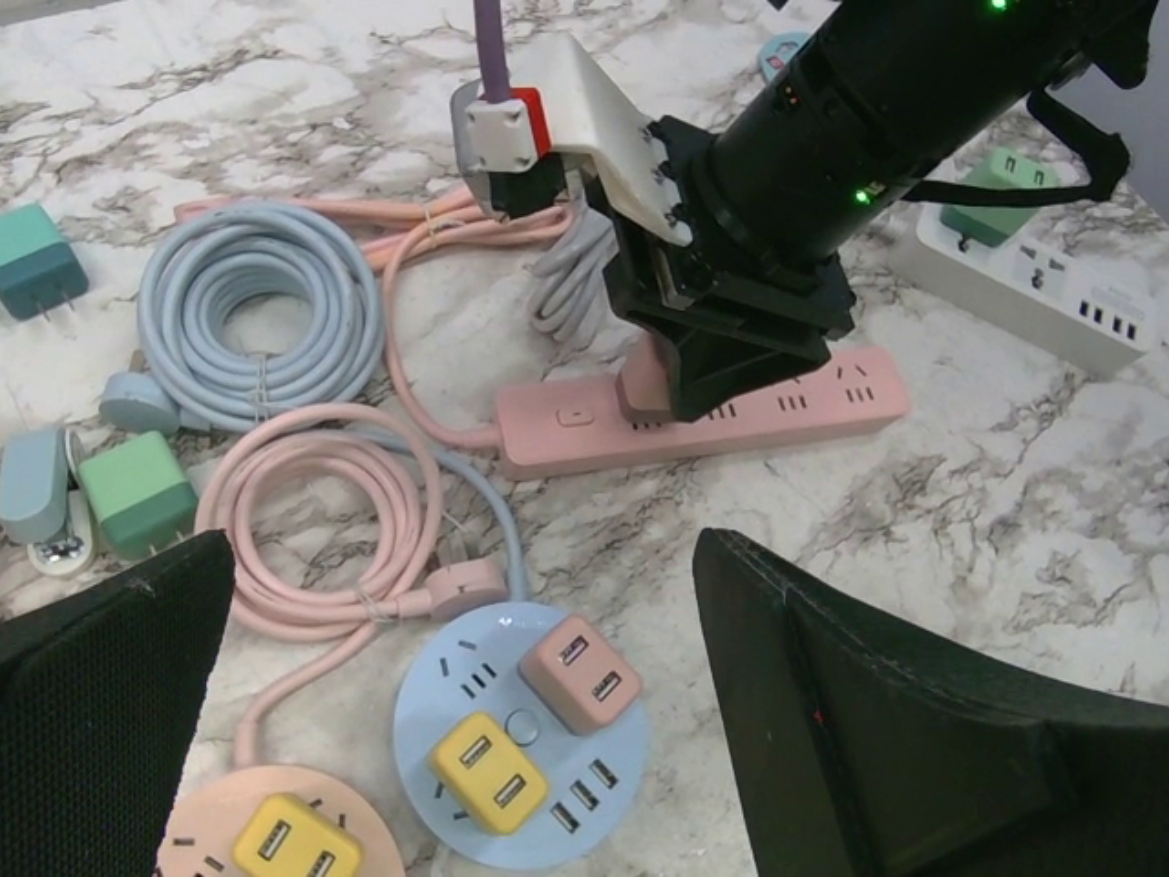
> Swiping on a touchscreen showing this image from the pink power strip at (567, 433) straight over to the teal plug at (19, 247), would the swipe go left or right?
left
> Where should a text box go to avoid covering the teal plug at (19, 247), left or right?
right
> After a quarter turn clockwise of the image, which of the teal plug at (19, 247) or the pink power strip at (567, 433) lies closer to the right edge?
the teal plug
